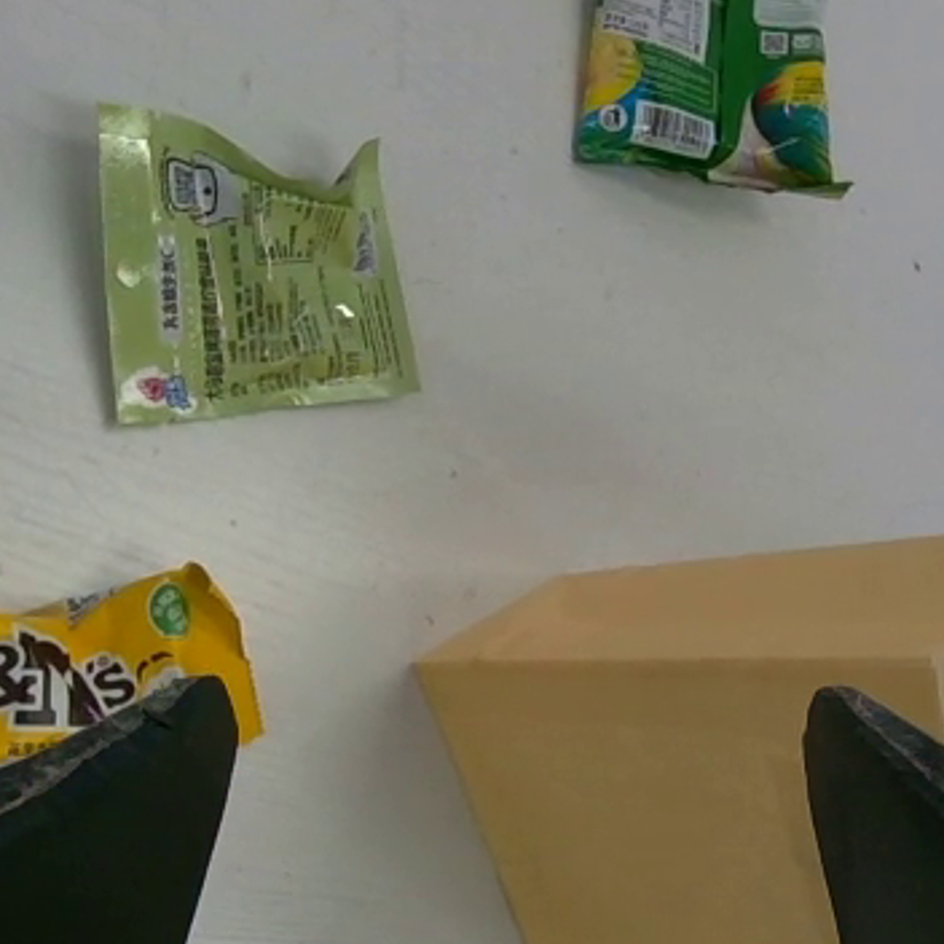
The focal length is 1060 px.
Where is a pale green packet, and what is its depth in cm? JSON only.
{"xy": [253, 280], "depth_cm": 33.2}
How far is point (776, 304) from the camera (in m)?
0.52
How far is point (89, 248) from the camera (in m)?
0.31
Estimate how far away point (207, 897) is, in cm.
32.4
